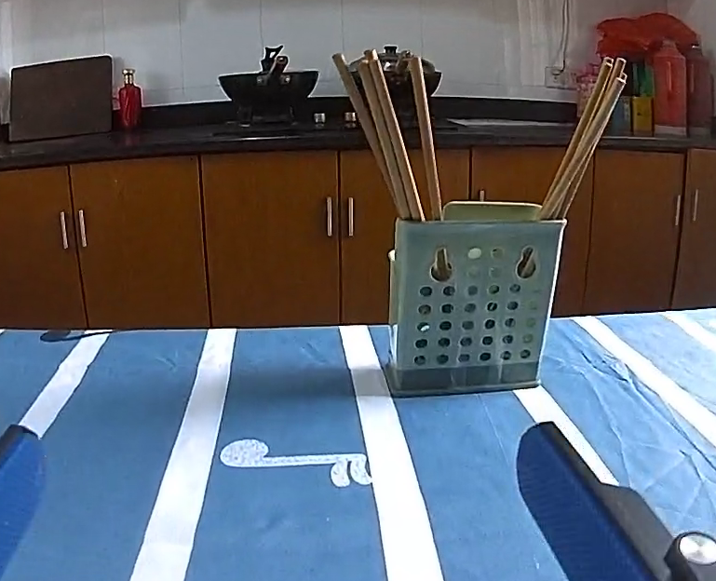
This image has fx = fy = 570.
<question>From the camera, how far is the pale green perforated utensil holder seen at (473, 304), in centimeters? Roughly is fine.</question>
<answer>42 centimeters</answer>
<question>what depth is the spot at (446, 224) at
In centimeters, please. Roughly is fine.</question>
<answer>39 centimeters</answer>
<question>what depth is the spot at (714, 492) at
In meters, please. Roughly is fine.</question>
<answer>0.30 meters</answer>
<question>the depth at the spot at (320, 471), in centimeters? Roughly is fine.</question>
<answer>35 centimeters</answer>
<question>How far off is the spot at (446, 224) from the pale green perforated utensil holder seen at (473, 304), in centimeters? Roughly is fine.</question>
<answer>7 centimeters</answer>
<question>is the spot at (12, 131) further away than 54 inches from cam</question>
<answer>yes</answer>
